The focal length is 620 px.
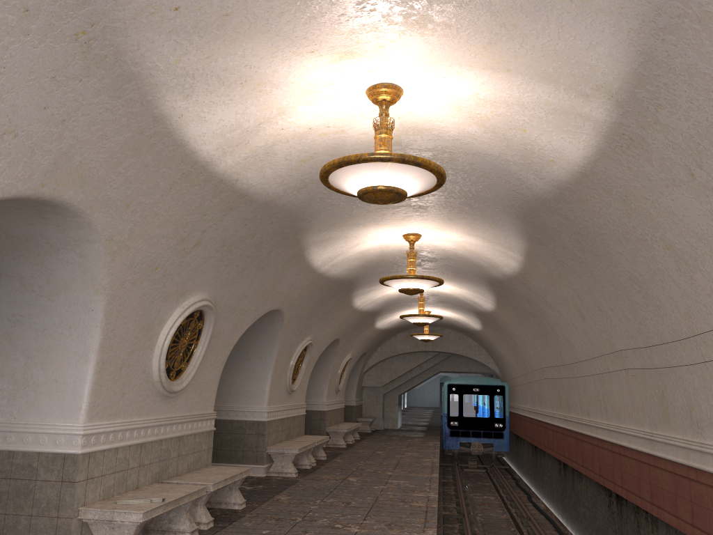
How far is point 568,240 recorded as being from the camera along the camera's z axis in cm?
701

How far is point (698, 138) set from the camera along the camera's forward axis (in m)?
3.83

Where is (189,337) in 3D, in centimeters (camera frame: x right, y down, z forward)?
(-200, 84, 741)

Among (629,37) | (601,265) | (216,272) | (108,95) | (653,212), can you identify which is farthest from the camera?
(216,272)

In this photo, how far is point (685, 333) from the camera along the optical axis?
18.5 ft

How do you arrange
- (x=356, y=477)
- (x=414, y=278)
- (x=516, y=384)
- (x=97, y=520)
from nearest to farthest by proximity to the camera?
1. (x=97, y=520)
2. (x=414, y=278)
3. (x=356, y=477)
4. (x=516, y=384)

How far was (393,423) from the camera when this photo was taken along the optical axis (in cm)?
2560

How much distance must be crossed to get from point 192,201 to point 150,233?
485 mm

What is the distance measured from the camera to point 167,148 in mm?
4827

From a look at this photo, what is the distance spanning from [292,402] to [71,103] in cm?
1032

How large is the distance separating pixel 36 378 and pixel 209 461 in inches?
136

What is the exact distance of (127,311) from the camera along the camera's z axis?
19.4 ft

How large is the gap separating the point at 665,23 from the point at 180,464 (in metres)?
6.88

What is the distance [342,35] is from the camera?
13.9 feet

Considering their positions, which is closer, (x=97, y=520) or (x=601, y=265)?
(x=97, y=520)

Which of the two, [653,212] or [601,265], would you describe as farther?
[601,265]

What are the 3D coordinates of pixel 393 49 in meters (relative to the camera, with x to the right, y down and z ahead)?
(0.26, -1.57, 4.43)

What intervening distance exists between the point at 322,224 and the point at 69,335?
3.61m

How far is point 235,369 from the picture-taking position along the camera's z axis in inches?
454

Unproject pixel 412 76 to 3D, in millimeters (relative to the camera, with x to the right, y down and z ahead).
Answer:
(435, -1483, 4792)

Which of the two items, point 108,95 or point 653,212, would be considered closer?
point 108,95

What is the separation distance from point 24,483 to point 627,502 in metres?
7.34

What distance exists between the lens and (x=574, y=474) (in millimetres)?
11749
